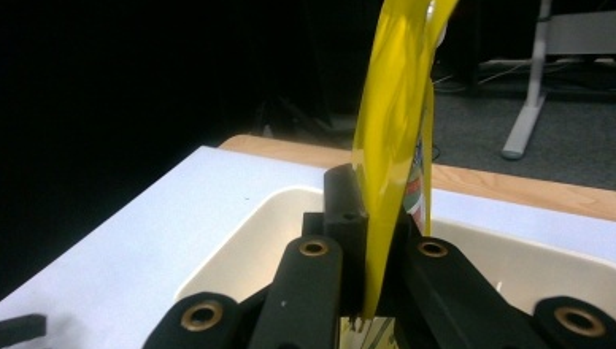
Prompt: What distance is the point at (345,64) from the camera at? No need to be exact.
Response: 142 centimeters.

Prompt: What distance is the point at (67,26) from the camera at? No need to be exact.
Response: 80 centimeters.

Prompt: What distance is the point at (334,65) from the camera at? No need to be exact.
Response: 144 centimeters.

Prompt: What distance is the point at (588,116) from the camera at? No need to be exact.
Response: 149 centimeters.

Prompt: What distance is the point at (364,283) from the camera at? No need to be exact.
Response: 8 centimeters.

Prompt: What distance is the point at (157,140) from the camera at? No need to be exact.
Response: 102 centimeters.

